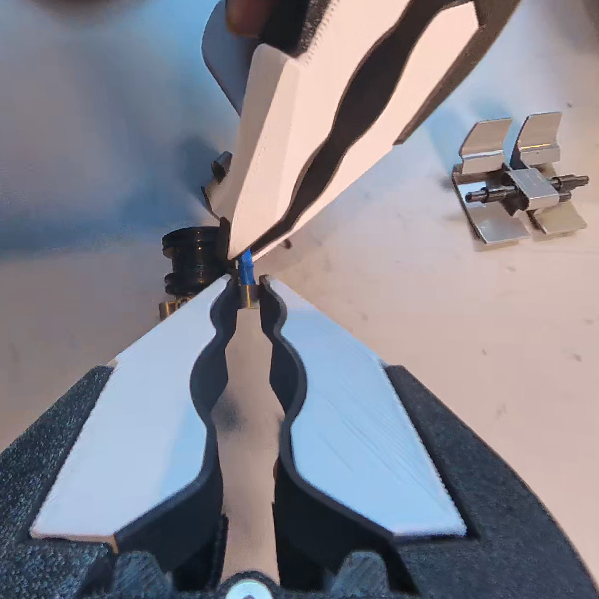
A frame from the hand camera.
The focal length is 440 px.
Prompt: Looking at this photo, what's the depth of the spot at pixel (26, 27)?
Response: Around 21.0 cm.

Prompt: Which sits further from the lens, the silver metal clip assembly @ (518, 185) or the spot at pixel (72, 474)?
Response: The silver metal clip assembly @ (518, 185) is deeper.

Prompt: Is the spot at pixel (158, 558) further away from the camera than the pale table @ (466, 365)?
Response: no

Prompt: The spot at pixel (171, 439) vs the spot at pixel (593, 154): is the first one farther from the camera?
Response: no

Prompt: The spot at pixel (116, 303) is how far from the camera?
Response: Depth: 17.0 cm.

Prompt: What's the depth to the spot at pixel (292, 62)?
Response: The spot at pixel (292, 62) sits about 10.8 cm away.

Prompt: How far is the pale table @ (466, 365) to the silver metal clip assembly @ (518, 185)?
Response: Just about 8.9 cm.

